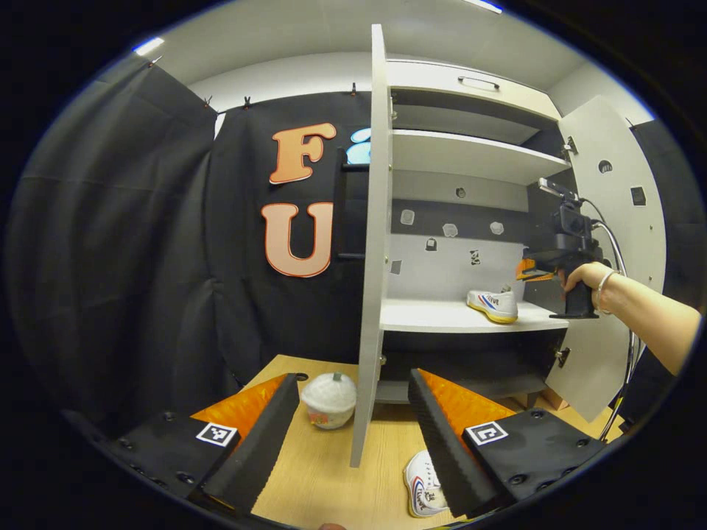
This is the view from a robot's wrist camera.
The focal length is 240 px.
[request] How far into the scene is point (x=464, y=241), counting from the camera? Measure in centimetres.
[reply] about 66.9 centimetres
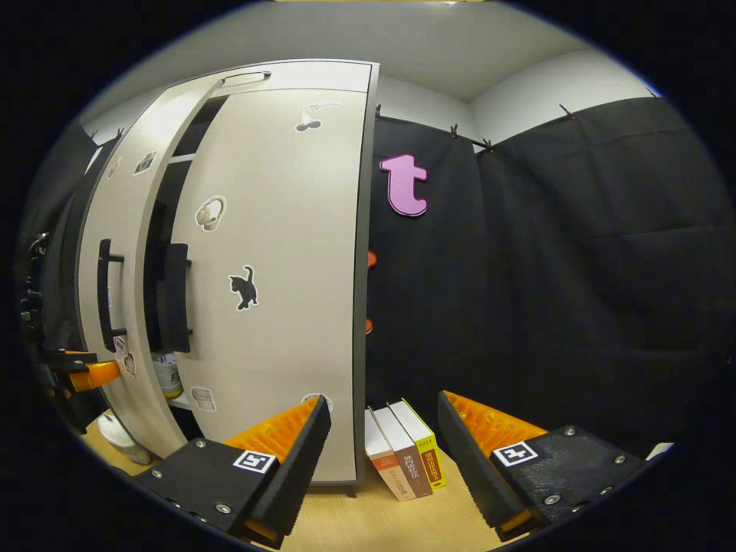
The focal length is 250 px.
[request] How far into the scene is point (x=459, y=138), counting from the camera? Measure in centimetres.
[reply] about 90.3 centimetres
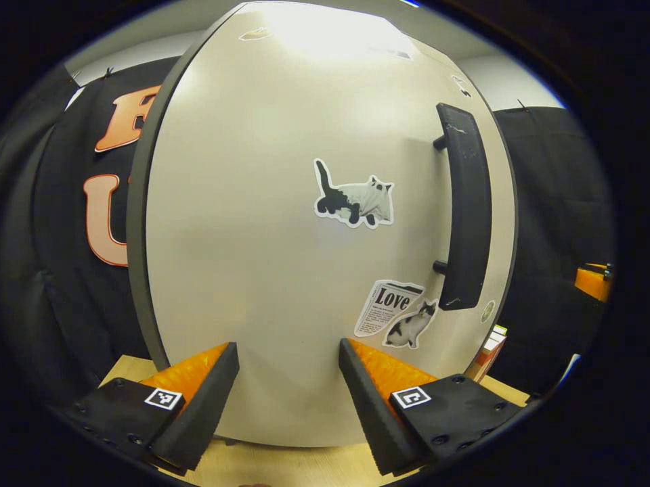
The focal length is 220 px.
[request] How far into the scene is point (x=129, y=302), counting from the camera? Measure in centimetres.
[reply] about 43.3 centimetres
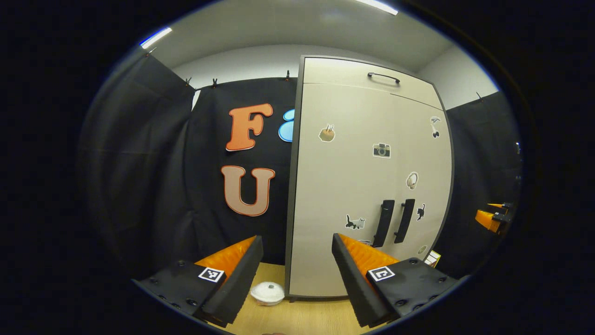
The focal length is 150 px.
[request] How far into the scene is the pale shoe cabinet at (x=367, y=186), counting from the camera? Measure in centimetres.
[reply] about 33.5 centimetres
